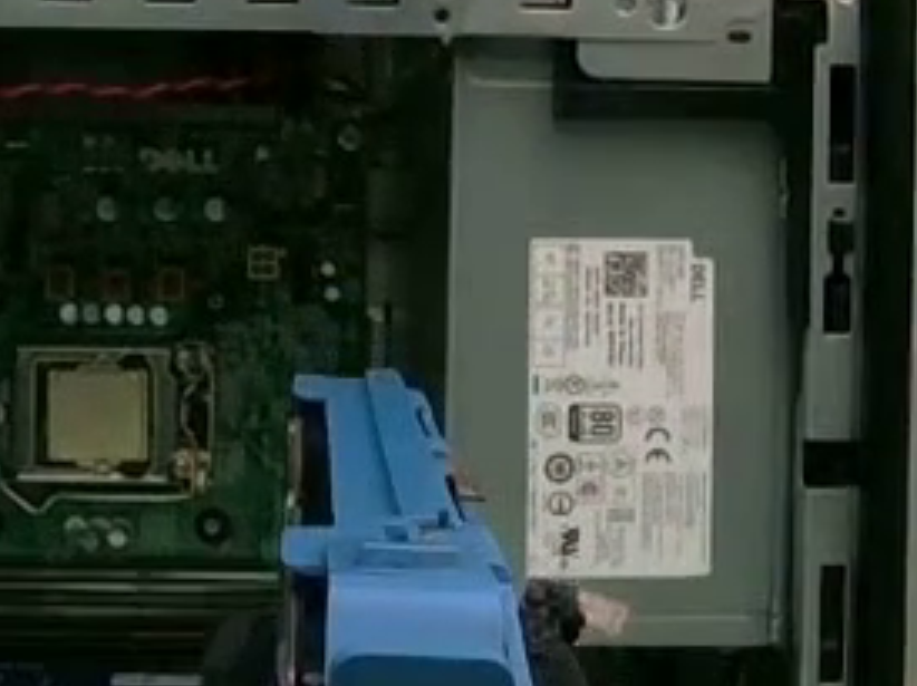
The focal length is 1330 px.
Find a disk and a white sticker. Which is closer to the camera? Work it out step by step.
Disk: pixel (409, 657), depth ≈ 12.6 cm
White sticker: pixel (627, 373), depth ≈ 30.3 cm
Depths: 12.6 < 30.3
Closer to the camera: disk
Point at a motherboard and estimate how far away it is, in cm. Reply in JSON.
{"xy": [75, 339], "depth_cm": 43.7}
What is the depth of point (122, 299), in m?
0.433
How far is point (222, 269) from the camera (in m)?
0.440
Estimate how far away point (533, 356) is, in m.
0.303
